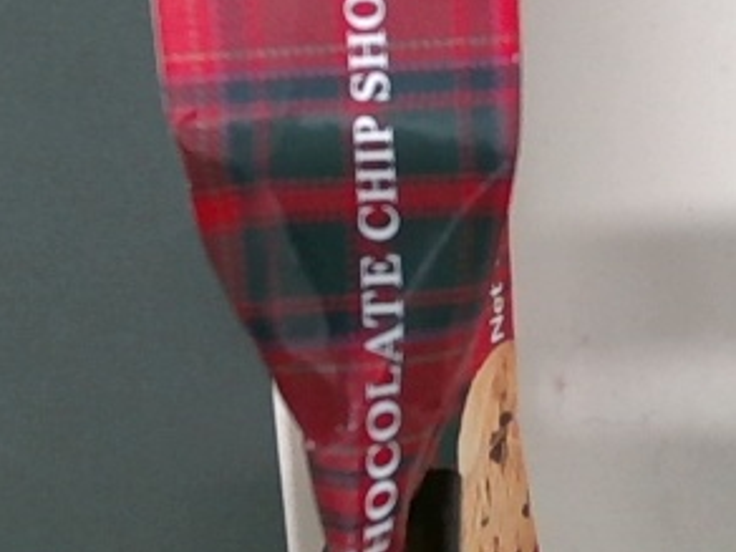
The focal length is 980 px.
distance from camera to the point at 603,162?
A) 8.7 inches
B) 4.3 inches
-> A) 8.7 inches
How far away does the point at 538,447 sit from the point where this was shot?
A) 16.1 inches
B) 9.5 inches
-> B) 9.5 inches
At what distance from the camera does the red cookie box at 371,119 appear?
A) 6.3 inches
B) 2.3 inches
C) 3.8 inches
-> C) 3.8 inches
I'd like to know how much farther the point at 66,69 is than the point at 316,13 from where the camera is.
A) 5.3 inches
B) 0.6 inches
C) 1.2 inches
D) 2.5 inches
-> A) 5.3 inches
